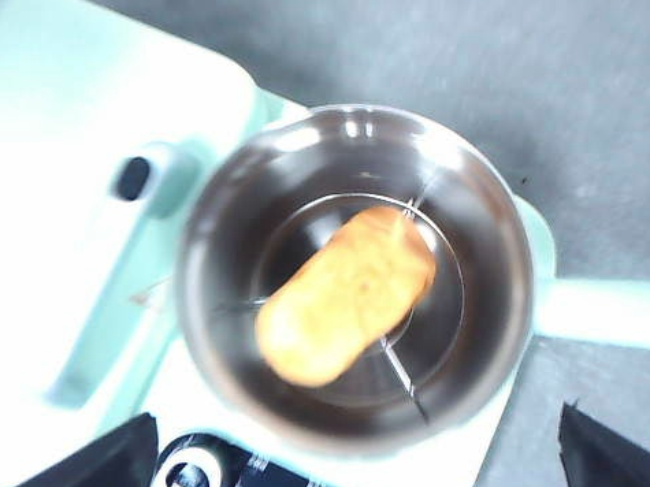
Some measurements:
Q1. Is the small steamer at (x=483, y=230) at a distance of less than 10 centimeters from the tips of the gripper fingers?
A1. no

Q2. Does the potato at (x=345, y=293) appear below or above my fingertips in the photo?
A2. above

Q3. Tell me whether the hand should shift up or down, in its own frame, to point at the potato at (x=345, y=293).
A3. down

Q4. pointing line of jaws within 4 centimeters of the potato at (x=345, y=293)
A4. yes

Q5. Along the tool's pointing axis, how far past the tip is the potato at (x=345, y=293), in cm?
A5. 13.8

